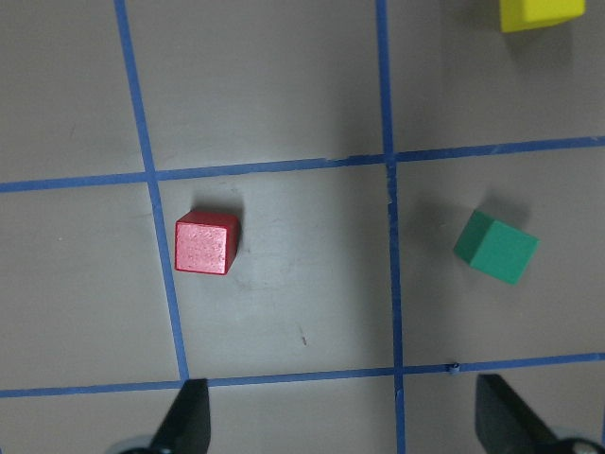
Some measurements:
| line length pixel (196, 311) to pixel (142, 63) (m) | 0.253 |
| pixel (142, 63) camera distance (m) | 0.405 |
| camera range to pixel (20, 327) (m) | 0.475 |
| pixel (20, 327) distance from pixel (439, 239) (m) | 0.459 |
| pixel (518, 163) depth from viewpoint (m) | 0.433 |
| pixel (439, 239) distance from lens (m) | 0.454 |
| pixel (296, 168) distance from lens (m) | 0.432 |
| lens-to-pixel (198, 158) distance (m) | 0.429 |
